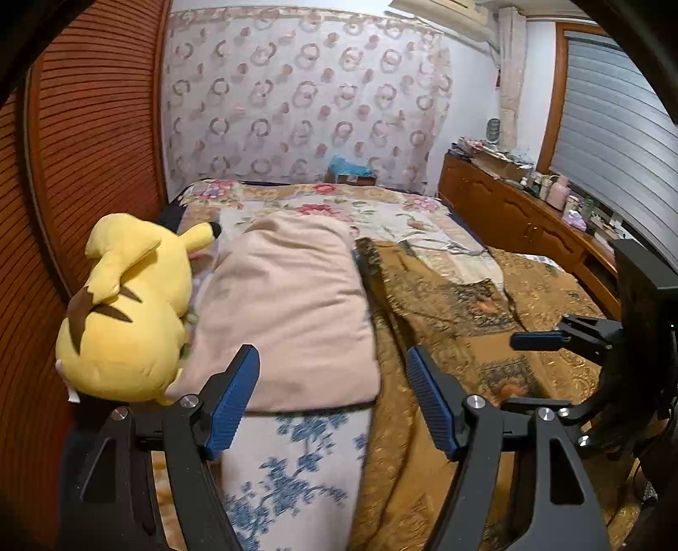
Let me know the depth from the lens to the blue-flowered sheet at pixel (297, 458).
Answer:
Measured from the camera, the blue-flowered sheet at pixel (297, 458) is 14.9 centimetres away.
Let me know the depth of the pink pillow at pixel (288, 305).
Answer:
Measured from the camera, the pink pillow at pixel (288, 305) is 22.3 centimetres away.
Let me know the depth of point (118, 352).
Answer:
Measured from the camera, point (118, 352) is 25.6 centimetres away.
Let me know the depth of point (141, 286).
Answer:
Measured from the camera, point (141, 286) is 35.7 centimetres away.
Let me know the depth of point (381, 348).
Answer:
Measured from the camera, point (381, 348) is 21.9 centimetres away.
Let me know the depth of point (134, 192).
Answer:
Measured from the camera, point (134, 192) is 67.5 centimetres away.
